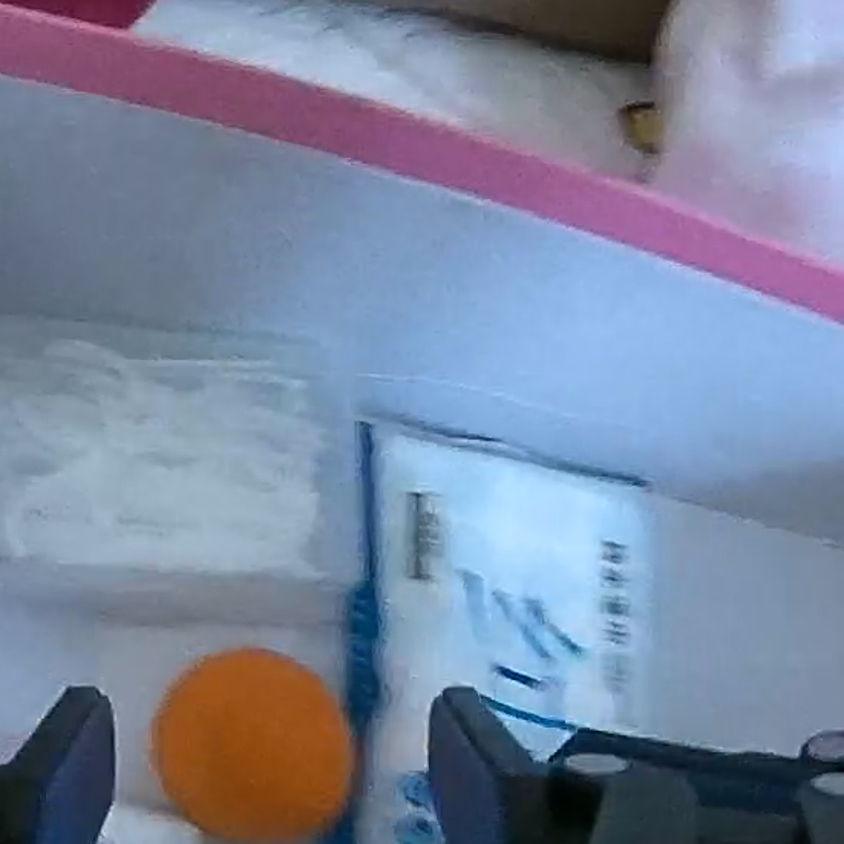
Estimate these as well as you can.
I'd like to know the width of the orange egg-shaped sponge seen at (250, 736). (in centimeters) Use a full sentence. The orange egg-shaped sponge seen at (250, 736) measures 4.1 centimeters across.
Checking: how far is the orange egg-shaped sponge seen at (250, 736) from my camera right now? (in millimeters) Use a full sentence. From the viewpoint of this photo, the orange egg-shaped sponge seen at (250, 736) is 220 millimeters away.
